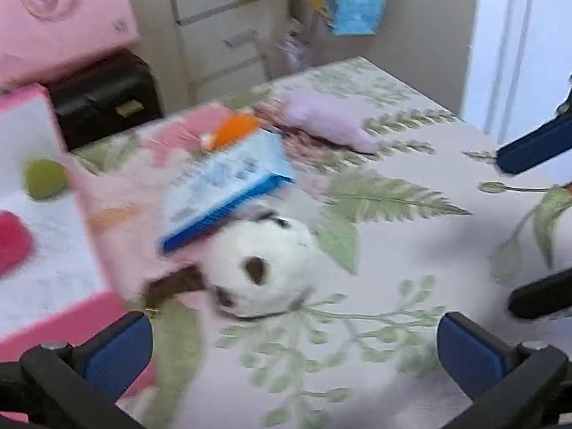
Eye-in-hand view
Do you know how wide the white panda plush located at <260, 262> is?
roughly 0.079 m

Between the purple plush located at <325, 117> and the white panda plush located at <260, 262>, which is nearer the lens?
the white panda plush

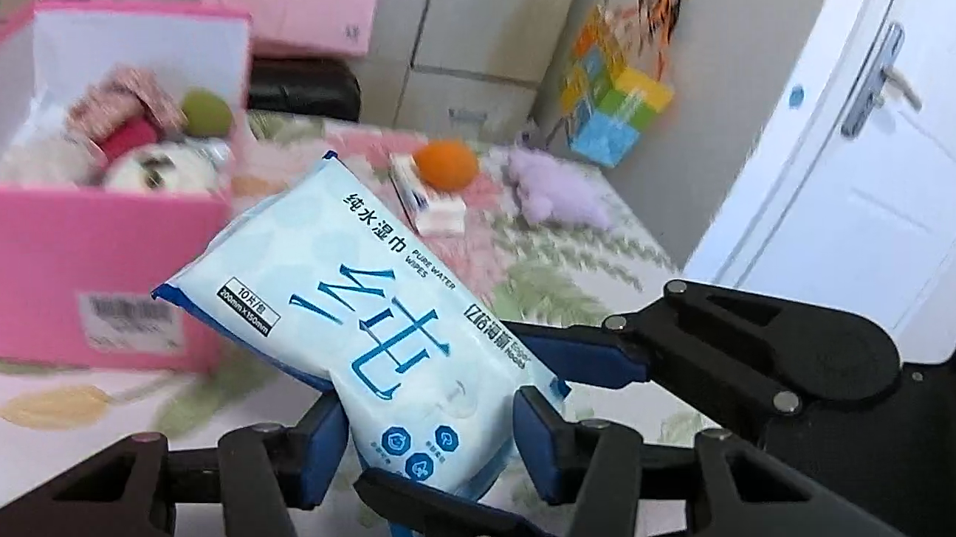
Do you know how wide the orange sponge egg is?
roughly 0.044 m

